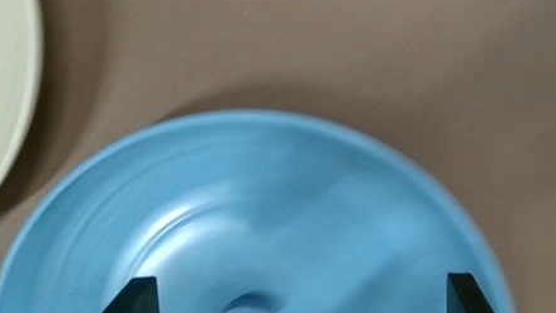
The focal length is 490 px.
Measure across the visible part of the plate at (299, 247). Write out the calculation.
Physical span ≈ 17.7 cm
Edges: (6, 259), (494, 259)
Span in the image = 494 − 6 = 488 px
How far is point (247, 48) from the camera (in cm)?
19.5
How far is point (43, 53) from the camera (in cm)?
19.6
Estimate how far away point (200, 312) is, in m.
0.202
